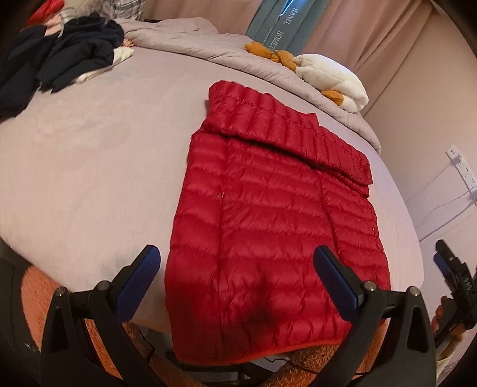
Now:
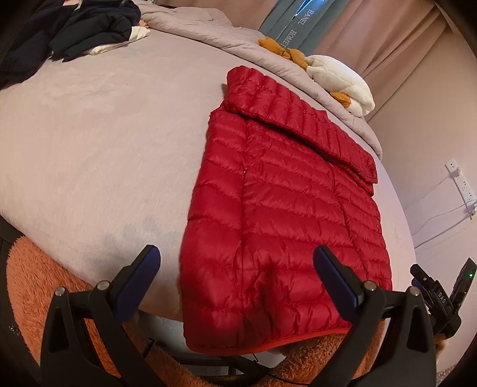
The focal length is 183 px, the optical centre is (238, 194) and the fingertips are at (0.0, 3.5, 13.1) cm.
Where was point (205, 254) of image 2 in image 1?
[184, 280]
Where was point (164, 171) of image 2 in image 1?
[148, 202]
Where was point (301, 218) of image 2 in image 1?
[280, 236]
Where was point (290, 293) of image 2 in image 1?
[267, 311]
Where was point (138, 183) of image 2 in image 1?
[126, 216]
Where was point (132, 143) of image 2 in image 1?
[118, 177]
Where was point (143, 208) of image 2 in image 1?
[131, 240]
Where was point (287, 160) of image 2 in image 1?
[269, 176]
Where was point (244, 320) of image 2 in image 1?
[222, 335]
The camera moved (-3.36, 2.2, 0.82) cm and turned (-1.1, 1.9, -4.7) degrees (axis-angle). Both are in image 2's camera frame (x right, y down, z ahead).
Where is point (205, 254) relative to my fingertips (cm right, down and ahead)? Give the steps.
Match in image 1: (184, 280)
Lens distortion: too large to triangulate
Estimated depth ≈ 14.0 cm
Right of the camera ≈ -2.7 cm
Down from the camera ≈ 4.8 cm
Offset = (right, down, depth) - fingertips = (-2.7, 4.8, 14.0) - (0.0, 3.5, 13.1) = (-2.7, 1.3, 0.9) cm
If I closed now, would that point be between the fingertips? maybe
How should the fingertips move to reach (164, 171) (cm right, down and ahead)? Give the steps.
Match in image 1: (148, 202)
Lens distortion: too large to triangulate
Estimated depth ≈ 18.3 cm
Right of the camera ≈ -7.9 cm
Down from the camera ≈ -2.5 cm
Offset = (right, down, depth) - fingertips = (-7.9, -2.5, 18.3) - (0.0, 3.5, 13.1) = (-7.9, -6.0, 5.2) cm
If I closed now, would that point be between the fingertips? no
